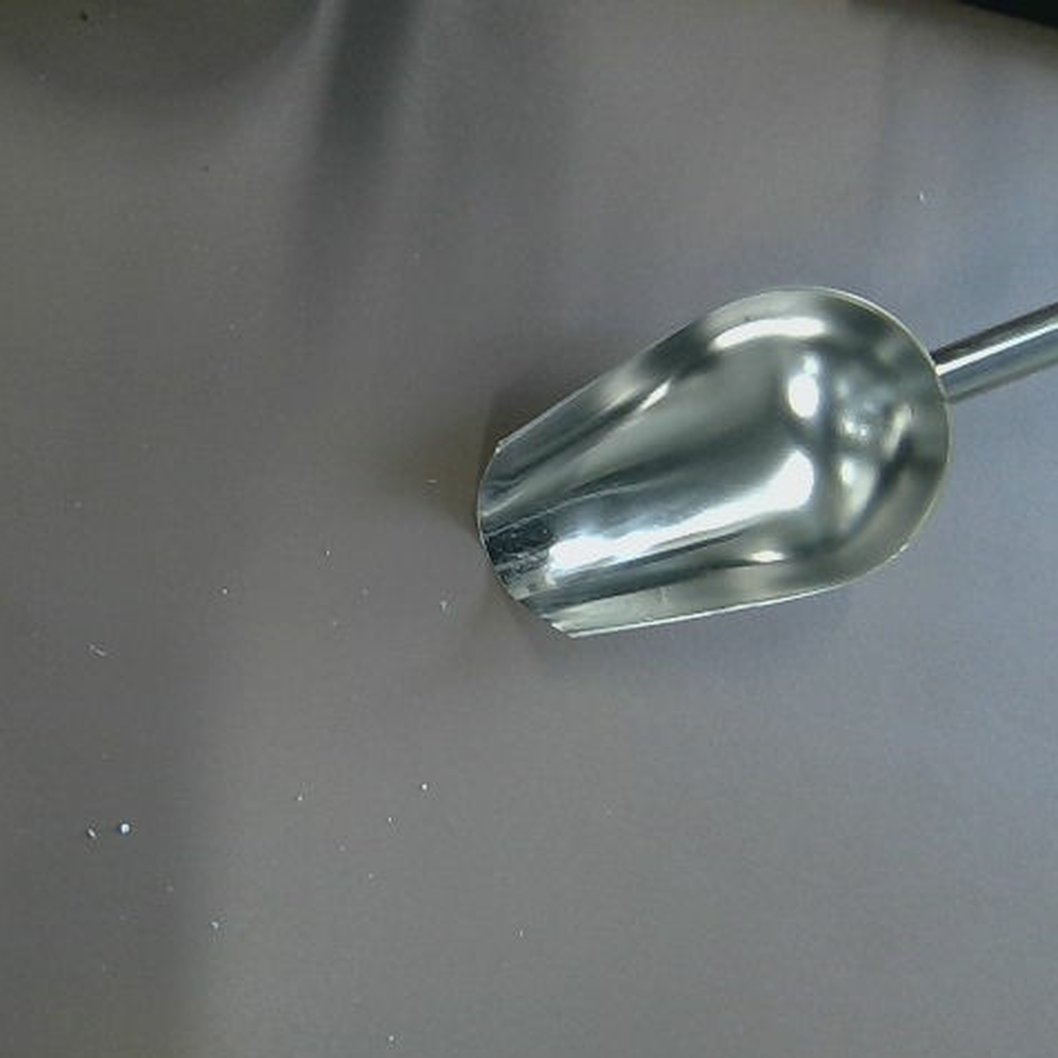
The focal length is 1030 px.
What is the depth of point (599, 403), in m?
0.34
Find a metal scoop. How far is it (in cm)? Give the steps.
Pixel: (721, 456)
Edge pixels: (762, 293), (828, 590)
Size in the image = sqrt((828 - 762)**2 + (590 - 293)**2) = 304 px
Physical size ~ 9.9 cm
Distance = focal length * physical size / size in the image = 1030 * 9.9 / 304 = 33.5 cm
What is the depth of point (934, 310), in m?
0.37
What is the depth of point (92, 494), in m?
0.35
